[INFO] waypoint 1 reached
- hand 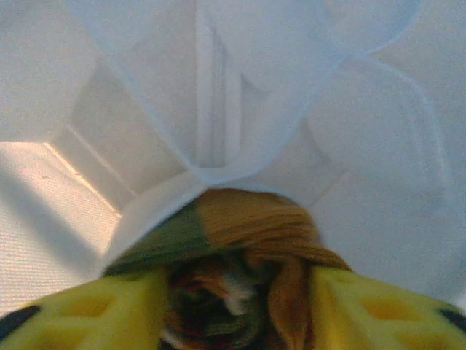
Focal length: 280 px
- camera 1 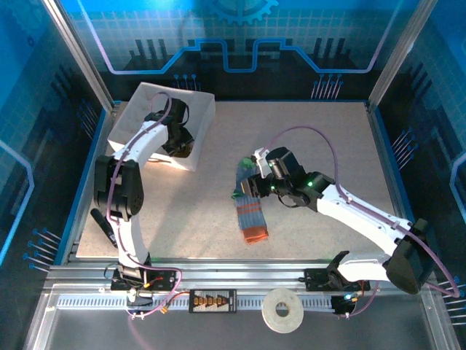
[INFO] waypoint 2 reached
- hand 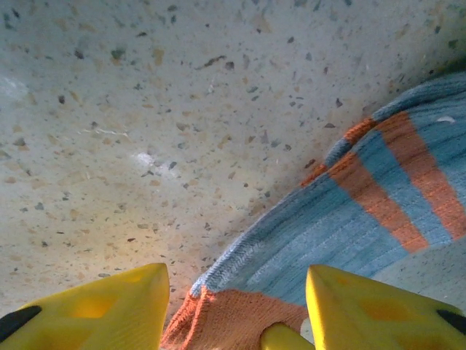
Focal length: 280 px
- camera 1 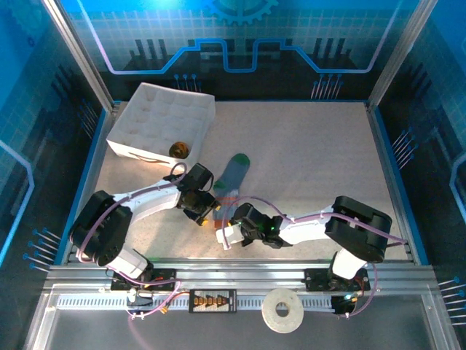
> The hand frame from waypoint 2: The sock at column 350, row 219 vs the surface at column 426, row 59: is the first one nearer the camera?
no
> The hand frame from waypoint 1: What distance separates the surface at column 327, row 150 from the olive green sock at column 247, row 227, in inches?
approximately 4.7 inches
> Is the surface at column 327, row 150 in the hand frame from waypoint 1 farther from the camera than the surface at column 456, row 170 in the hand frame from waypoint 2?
yes
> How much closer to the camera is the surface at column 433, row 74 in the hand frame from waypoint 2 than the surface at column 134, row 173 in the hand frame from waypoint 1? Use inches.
3.0 inches
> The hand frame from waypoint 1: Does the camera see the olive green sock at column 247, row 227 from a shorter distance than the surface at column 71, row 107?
yes
